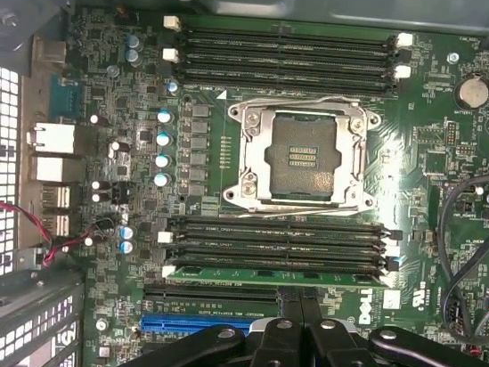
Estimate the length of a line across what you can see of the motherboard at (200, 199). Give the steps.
Actual size ≈ 25.9 cm
Opposite edges: (44, 190), (437, 213)
Size in the image = √((437 − 44)² + (213 − 190)²) = 394 px
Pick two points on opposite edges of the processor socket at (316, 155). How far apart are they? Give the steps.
Actual size ≈ 8.4 cm
Opposite edges: (239, 154), (364, 156)
Size in the image = √((364 − 239)² + (156 − 154)²) = 125 px
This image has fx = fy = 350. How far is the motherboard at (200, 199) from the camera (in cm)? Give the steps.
Distance = focal length × actual size / size in the image = 350 × 25.9 / 394 = 23.0 cm
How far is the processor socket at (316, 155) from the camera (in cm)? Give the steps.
Distance = focal length × actual size / size in the image = 350 × 8.4 / 125 = 23.5 cm
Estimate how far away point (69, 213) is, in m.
0.222
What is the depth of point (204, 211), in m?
0.238
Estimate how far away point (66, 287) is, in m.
0.218
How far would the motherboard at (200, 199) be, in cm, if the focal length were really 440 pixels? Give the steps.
Distance = focal length × actual size / size in the image = 440 × 25.9 / 394 = 28.9 cm
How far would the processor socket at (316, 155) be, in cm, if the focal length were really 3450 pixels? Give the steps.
Distance = focal length × actual size / size in the image = 3450 × 8.4 / 125 = 231.8 cm
